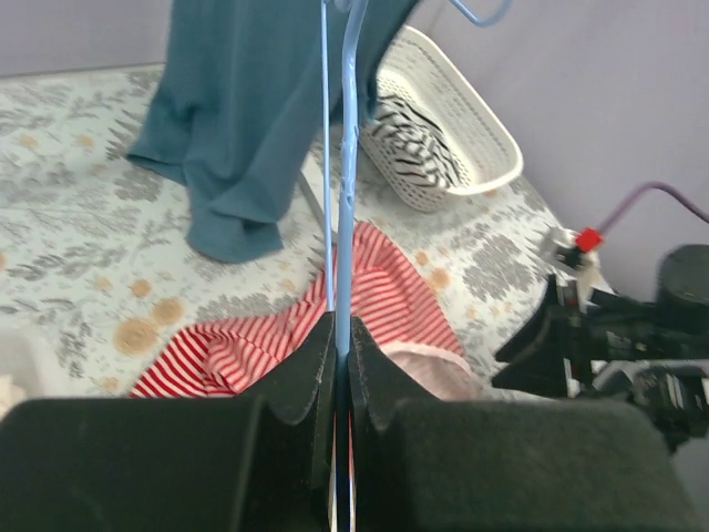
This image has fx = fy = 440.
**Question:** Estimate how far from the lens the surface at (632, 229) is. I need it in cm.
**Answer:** Somewhere near 75.9 cm.

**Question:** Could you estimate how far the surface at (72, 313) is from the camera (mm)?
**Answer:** It's roughly 430 mm from the lens.

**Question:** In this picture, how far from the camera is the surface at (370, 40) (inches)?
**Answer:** Approximately 13.3 in.

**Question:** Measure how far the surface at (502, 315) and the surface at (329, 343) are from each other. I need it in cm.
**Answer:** Looks like 58.2 cm.

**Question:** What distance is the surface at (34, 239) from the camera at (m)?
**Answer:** Its depth is about 0.450 m.

